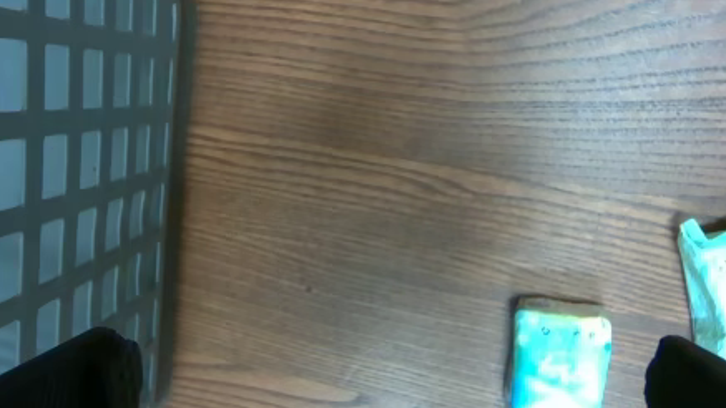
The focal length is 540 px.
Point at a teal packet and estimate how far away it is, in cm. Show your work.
Location: (560, 354)
Opposite edges: (512, 360), (606, 374)
Apparent span = √((606 − 512)² + (374 − 360)²) = 95 px
Actual span ≈ 5.2 cm
Distance from the camera = focal length × actual span / apparent span = 540 × 5.2 / 95 = 29.6 cm
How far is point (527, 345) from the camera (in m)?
0.31
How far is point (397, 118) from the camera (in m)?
0.33
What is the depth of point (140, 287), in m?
0.31
